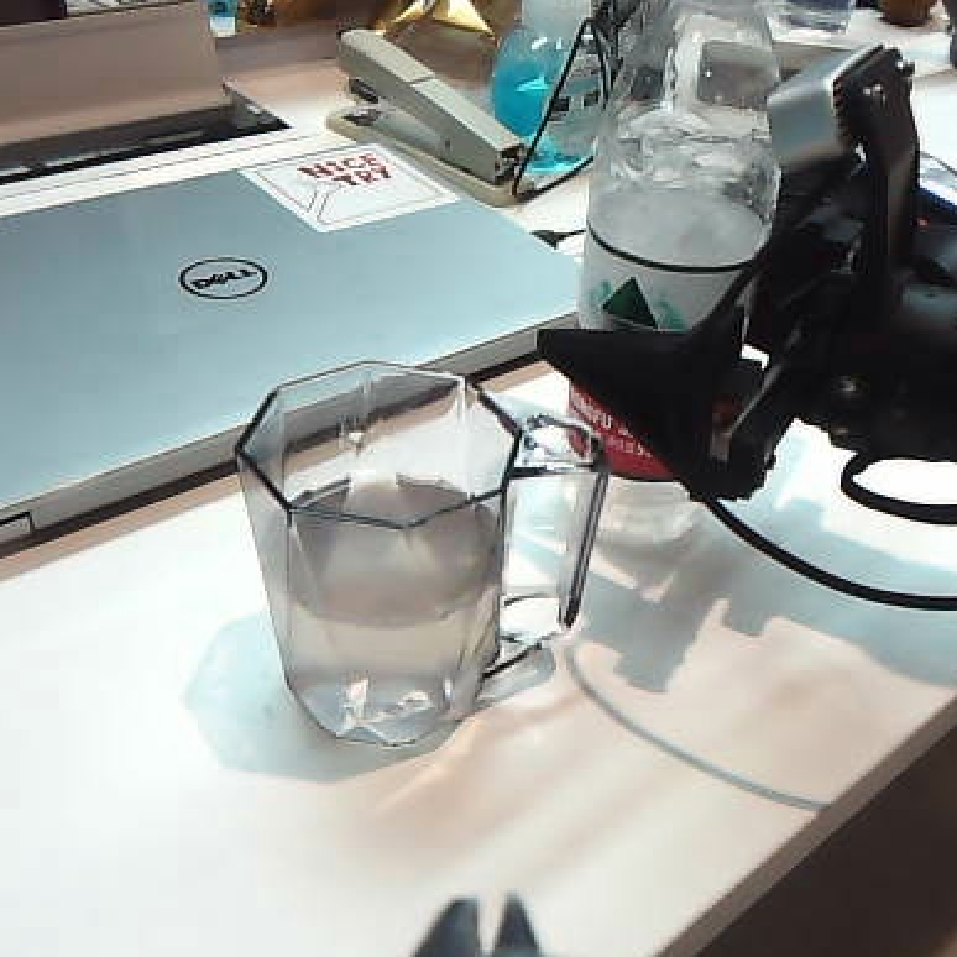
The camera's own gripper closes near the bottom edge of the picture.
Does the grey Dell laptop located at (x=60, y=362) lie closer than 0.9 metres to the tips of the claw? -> yes
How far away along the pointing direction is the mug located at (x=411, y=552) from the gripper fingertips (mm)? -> 192
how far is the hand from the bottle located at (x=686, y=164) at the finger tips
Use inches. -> 11.9
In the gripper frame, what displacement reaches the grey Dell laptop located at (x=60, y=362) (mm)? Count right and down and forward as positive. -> [-217, 100, 371]
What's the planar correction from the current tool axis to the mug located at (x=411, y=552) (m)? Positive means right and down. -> [-0.042, 0.081]
